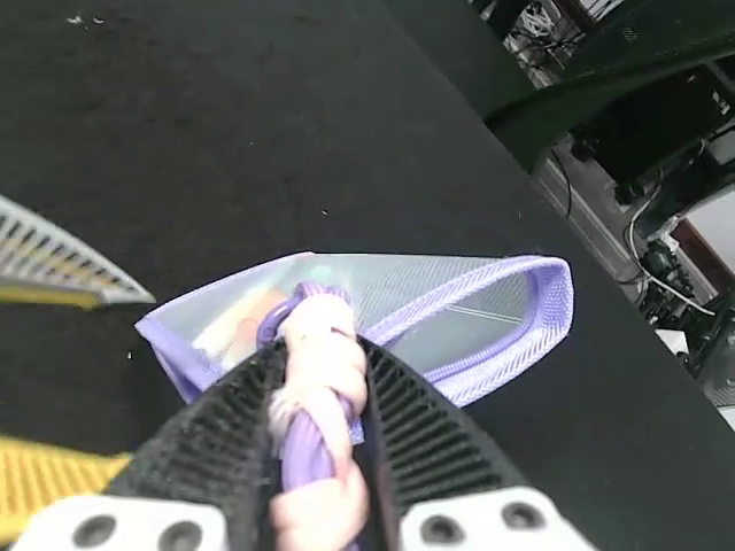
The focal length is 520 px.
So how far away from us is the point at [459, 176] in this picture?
45.3 centimeters
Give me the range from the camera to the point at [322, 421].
10.2 centimeters
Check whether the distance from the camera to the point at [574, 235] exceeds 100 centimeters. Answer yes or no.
No
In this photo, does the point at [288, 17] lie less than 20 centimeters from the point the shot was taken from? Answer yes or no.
No
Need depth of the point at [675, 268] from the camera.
163.0 centimeters
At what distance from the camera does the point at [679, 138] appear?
135.0 centimeters
